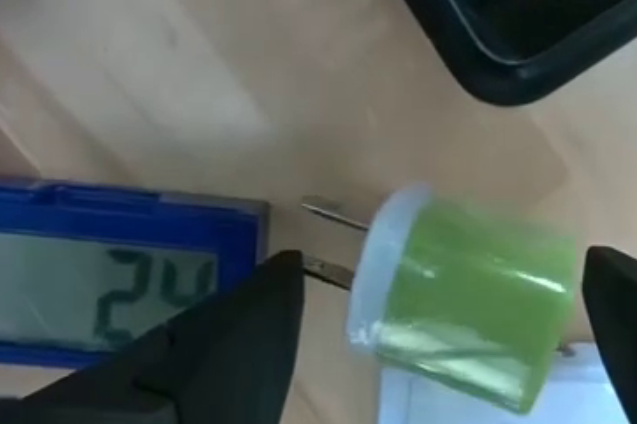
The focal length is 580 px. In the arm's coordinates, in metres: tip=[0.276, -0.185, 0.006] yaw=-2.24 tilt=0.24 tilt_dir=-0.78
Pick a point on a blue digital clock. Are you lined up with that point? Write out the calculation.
Blue digital clock: at (73, 270)
Where the gripper would land: (459, 283)
Error right in the image: about -0.075 m
Error up in the image: about 0.002 m
Image right, in the arm's axes = (cos(yaw), sin(yaw)) = (cos(-2.24), sin(-2.24)) = (-0.620, -0.784)
Image up, in the arm's axes = (-sin(yaw), cos(yaw)) = (0.784, -0.620)
Move = error right * image right + error up * image up = -0.075 * (-0.620, -0.784) + 0.002 * (0.784, -0.620) = (0.048, 0.058) m
Goal = tip + move = (0.276, -0.185) + (0.048, 0.058) = (0.324, -0.127) m
Length of the move = sqrt(0.048^2 + 0.058^2) = 0.075 m
Lined up (within 0.02 m)? 0.075 >= 0.02, so no
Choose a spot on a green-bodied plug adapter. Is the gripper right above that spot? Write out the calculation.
Green-bodied plug adapter: at (463, 298)
Where the gripper would land: (459, 283)
Error right in the image: about -0.001 m
Error up in the image: about 0.002 m
Image right, in the arm's axes = (cos(yaw), sin(yaw)) = (cos(-2.24), sin(-2.24)) = (-0.620, -0.784)
Image up, in the arm's axes = (-sin(yaw), cos(yaw)) = (0.784, -0.620)
Move = error right * image right + error up * image up = -0.001 * (-0.620, -0.784) + 0.002 * (0.784, -0.620) = (0.002, 0.000) m
Goal = tip + move = (0.276, -0.185) + (0.002, 0.000) = (0.278, -0.185) m
Length of the move = sqrt(0.002^2 + 0.000^2) = 0.002 m
Lined up (within 0.02 m)? 0.002 < 0.02, so yes
